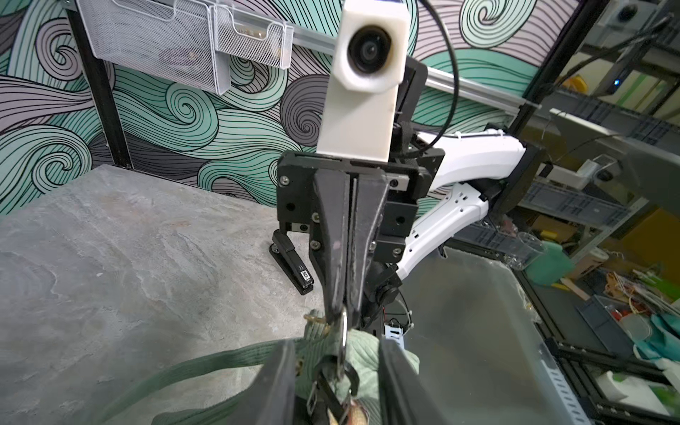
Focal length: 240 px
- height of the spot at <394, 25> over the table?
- 450 mm
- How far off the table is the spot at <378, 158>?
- 384 mm
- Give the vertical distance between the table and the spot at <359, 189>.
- 375 mm
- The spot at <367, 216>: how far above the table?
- 370 mm
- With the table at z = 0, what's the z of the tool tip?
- 349 mm
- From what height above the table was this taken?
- 444 mm
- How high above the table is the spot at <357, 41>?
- 440 mm
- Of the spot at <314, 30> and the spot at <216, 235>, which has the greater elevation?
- the spot at <314, 30>
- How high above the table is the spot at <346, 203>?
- 370 mm
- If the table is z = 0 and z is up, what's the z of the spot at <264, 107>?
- 243 mm
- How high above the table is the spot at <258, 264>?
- 0 mm
